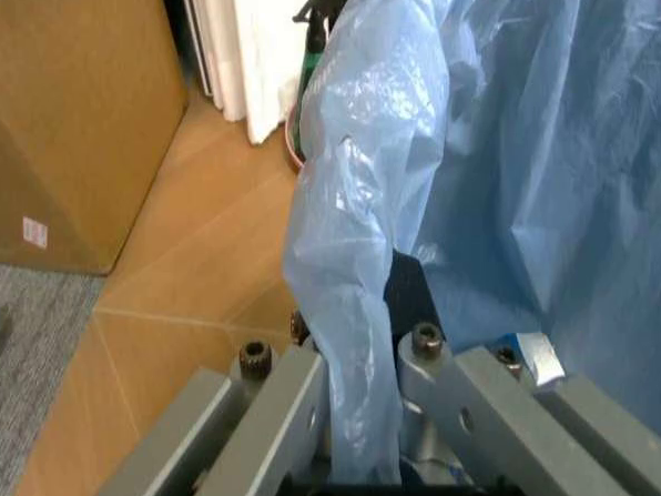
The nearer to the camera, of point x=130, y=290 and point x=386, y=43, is point x=386, y=43.
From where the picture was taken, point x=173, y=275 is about 53.6 cm away.
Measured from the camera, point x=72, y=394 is 44.7 cm away.
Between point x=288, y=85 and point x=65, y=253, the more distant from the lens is point x=288, y=85.
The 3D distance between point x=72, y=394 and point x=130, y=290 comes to 12.3 cm.
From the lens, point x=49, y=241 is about 47.4 cm away.
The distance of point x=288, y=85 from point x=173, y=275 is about 32.1 cm.
